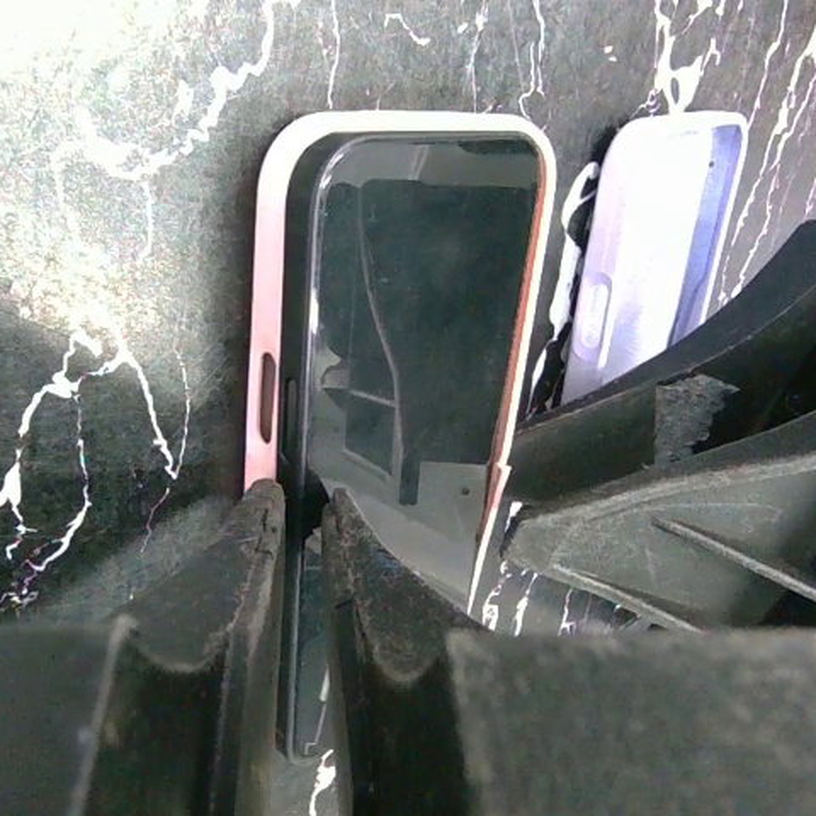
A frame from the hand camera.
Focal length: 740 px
teleop check: sideways distance from claw to the phone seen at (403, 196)? Measure in inches.
From here, 0.8 inches right.

Looking down the gripper's axis, how far ahead of the tips is the phone? Measure in inches.
The phone is 1.5 inches ahead.

